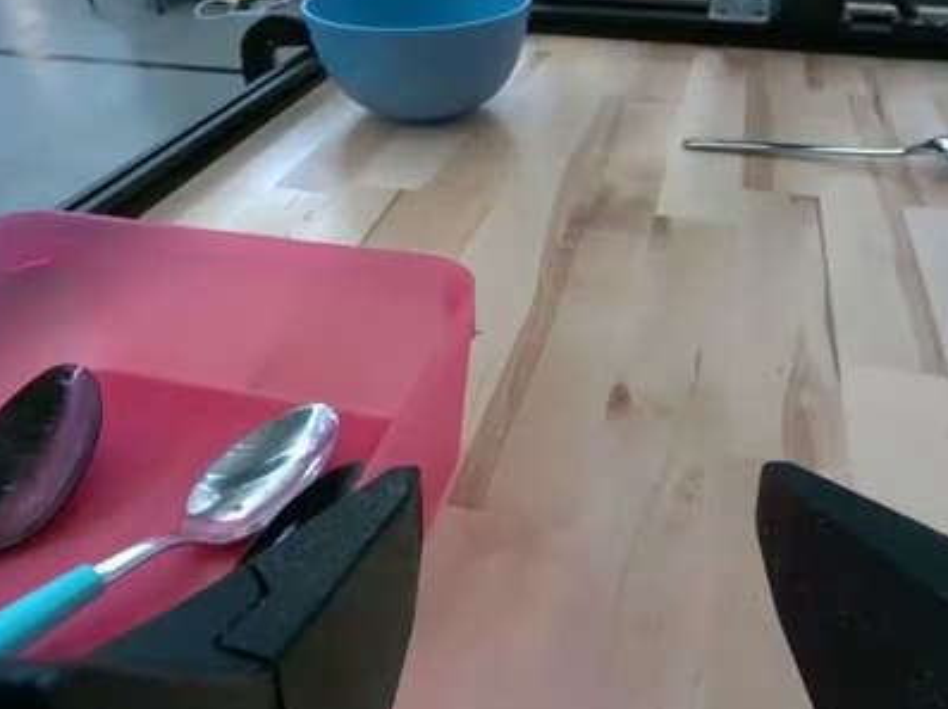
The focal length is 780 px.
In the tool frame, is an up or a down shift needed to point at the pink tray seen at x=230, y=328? down
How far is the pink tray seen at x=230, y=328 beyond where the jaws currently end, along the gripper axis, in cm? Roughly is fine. about 18 cm
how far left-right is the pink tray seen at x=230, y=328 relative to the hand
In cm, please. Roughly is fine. left by 12 cm
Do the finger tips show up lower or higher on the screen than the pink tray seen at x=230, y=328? lower
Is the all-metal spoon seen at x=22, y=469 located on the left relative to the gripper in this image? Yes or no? yes
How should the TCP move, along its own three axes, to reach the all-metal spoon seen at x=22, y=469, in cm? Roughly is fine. left by 17 cm; down by 6 cm; forward by 12 cm
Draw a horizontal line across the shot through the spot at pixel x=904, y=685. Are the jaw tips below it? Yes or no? no
